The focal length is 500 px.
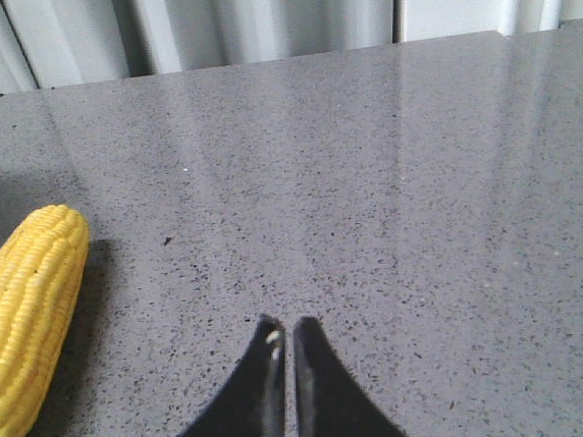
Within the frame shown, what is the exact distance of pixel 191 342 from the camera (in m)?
0.261

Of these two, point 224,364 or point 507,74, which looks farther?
point 507,74

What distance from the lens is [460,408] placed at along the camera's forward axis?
0.707 feet

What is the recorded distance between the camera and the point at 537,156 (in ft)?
1.221

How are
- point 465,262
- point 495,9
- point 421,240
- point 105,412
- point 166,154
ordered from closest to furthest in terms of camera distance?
1. point 105,412
2. point 465,262
3. point 421,240
4. point 166,154
5. point 495,9

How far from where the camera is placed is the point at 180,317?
27.7cm

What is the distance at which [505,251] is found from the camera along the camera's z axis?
0.959 feet

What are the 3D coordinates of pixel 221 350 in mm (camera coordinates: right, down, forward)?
(-36, 68, 255)

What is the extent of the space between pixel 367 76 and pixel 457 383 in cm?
38.9

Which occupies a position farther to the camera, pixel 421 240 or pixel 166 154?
pixel 166 154

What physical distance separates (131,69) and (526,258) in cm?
53.1

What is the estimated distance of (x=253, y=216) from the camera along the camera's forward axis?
1.147 feet

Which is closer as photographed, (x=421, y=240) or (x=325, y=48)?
(x=421, y=240)

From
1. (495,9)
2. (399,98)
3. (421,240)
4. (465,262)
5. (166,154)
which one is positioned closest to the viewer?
(465,262)

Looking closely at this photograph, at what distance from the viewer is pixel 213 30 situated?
2.074 ft

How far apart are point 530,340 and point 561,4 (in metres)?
0.504

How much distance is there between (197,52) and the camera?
62.6 centimetres

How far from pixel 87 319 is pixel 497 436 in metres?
0.217

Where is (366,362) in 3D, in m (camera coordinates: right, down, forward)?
(0.036, 0.069, 0.239)

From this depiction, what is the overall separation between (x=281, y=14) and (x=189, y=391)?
0.488 metres

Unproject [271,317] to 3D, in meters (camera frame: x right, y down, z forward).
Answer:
(-0.011, 0.053, 0.267)

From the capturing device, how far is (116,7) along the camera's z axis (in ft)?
1.969

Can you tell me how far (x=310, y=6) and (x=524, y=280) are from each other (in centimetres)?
45.6
